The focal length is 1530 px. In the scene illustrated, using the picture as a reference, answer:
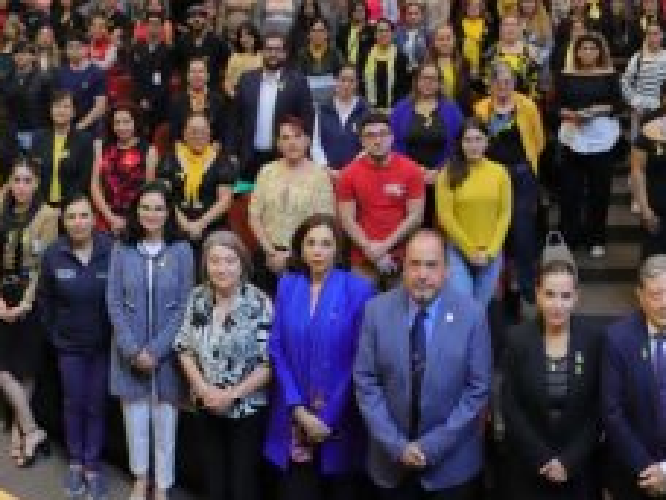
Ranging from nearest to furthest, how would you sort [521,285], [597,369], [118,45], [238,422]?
[597,369]
[238,422]
[521,285]
[118,45]

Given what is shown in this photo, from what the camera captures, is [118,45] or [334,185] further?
[118,45]

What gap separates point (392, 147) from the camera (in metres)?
7.02

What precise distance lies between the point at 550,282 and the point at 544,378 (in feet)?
1.13

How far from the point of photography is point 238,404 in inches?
225

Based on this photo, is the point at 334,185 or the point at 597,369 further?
the point at 334,185

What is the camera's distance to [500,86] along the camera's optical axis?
7147 mm

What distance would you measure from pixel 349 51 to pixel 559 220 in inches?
76.8

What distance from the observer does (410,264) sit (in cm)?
505

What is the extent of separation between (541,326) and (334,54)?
12.9ft

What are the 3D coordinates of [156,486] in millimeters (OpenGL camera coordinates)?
(-672, -928, -6267)

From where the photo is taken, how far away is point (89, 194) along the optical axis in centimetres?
757

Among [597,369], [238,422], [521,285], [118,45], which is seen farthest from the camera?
[118,45]

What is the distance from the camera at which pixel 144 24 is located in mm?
9973

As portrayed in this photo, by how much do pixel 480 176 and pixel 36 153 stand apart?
2446 mm

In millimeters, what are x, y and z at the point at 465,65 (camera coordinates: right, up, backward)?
(735, 1024, -8496)

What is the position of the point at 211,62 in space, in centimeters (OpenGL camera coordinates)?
(-68, 108, -907)

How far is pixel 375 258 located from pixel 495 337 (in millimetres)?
602

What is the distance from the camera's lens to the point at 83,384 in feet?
21.3

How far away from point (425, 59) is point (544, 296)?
3643mm

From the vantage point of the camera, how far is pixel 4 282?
22.7 feet

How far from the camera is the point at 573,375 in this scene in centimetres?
486

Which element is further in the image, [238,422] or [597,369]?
[238,422]
